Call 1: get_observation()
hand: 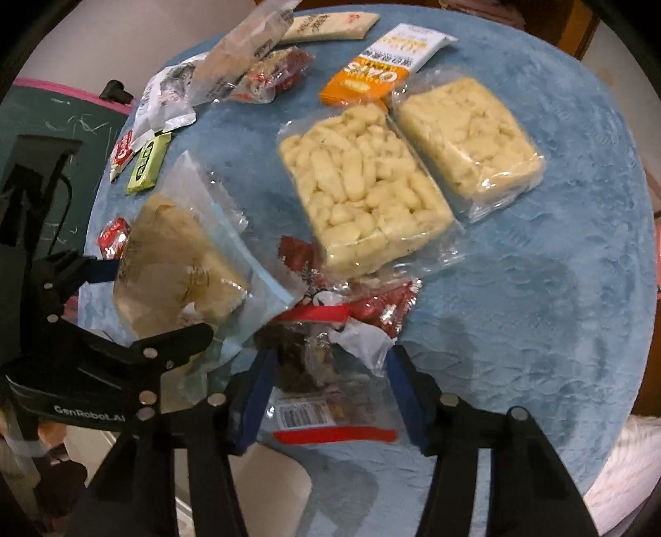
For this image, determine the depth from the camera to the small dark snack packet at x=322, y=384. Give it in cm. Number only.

13.0

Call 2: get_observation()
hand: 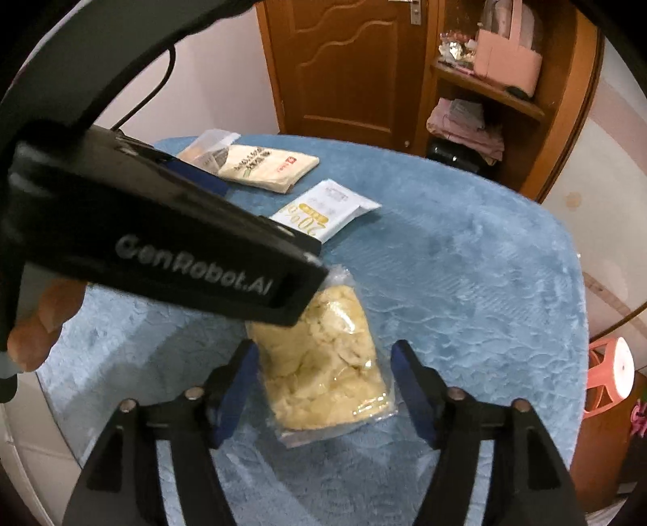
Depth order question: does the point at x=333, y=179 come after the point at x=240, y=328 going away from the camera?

yes

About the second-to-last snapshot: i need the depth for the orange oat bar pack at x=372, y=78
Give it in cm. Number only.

12.0

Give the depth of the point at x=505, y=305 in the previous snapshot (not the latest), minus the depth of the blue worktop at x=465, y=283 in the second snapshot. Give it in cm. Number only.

-3.9

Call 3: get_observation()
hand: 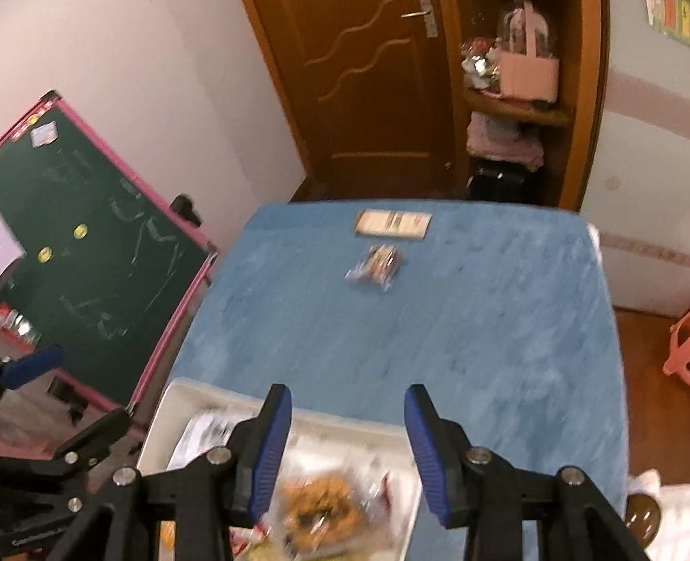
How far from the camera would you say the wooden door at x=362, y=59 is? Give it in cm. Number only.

123.5

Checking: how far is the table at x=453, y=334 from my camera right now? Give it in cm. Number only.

40.7

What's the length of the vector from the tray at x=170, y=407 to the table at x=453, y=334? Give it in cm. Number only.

37.8

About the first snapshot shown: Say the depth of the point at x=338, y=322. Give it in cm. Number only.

12.1

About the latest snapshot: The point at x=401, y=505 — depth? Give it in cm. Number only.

28.7

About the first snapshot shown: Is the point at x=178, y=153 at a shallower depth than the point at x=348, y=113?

no

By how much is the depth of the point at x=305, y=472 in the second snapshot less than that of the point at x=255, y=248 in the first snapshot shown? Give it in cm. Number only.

4.6

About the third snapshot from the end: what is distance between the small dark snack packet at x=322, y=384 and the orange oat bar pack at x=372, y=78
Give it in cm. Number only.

18.8

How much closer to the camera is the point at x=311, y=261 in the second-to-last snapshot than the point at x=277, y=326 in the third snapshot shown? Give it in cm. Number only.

42.0

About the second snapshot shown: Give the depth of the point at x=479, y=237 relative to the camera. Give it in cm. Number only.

17.0

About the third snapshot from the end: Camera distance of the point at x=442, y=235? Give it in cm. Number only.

11.2

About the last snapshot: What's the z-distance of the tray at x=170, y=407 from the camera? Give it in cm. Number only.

35.1

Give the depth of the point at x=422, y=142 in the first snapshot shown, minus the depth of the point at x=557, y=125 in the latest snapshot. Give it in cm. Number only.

-56.8

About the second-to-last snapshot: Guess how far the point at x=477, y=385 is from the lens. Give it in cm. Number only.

11.9

